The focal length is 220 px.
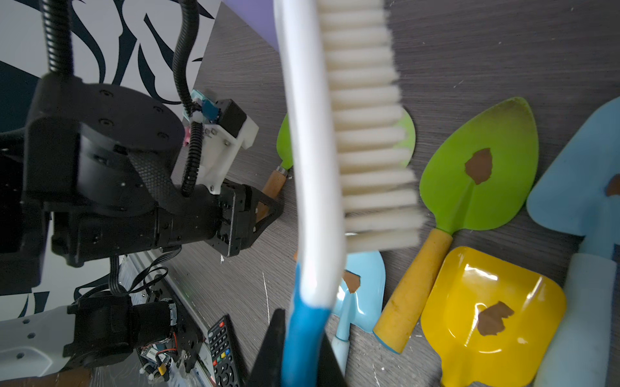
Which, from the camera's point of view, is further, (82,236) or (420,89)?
(420,89)

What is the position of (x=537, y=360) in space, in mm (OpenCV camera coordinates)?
(154, 99, 140)

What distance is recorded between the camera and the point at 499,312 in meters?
0.158

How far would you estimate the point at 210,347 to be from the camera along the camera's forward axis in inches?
12.62

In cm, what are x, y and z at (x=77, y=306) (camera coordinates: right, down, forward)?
(-30.9, 14.6, 30.2)

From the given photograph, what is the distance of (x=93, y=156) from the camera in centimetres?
11.9

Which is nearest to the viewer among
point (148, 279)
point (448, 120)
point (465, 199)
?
point (465, 199)

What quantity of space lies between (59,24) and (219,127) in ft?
0.387

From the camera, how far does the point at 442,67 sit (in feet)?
0.720

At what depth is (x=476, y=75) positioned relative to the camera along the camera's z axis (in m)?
0.201

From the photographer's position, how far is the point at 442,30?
0.740 feet

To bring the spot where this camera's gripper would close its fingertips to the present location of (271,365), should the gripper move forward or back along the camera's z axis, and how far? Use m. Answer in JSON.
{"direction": "back", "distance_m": 0.030}

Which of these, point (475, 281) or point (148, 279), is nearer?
point (475, 281)

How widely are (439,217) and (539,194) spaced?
6.5 cm

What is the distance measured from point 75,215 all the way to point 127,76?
50.1cm

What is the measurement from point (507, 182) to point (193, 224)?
10.63 inches

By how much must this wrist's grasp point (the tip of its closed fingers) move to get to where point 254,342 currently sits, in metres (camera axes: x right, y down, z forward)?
(-0.060, 0.135, 0.197)

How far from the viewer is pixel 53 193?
129 mm

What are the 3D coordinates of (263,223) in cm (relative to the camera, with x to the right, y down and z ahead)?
(-4.4, 3.4, 27.4)

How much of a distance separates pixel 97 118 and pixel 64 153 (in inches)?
1.01

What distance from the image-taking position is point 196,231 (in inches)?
8.26

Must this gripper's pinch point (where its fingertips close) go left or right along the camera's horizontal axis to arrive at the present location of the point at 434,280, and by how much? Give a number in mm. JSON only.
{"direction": "right", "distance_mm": 111}

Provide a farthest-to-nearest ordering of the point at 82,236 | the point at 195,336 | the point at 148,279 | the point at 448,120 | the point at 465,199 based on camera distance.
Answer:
the point at 148,279, the point at 195,336, the point at 448,120, the point at 465,199, the point at 82,236

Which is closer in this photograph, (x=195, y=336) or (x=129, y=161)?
(x=129, y=161)

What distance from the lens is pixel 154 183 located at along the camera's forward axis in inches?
5.28

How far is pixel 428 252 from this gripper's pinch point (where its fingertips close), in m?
0.141

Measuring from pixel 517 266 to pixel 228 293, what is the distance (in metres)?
0.337
